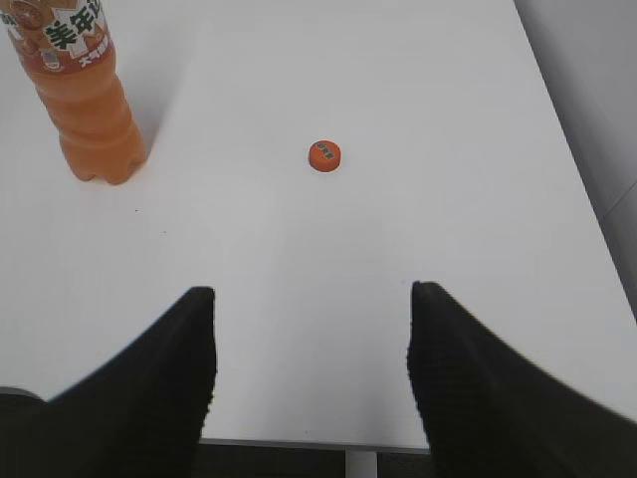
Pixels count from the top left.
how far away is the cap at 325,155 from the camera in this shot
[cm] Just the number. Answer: 42.3
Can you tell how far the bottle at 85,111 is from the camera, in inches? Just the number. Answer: 12.9
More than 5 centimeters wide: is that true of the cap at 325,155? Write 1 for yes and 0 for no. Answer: 0
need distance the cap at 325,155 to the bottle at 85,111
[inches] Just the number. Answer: 7.4
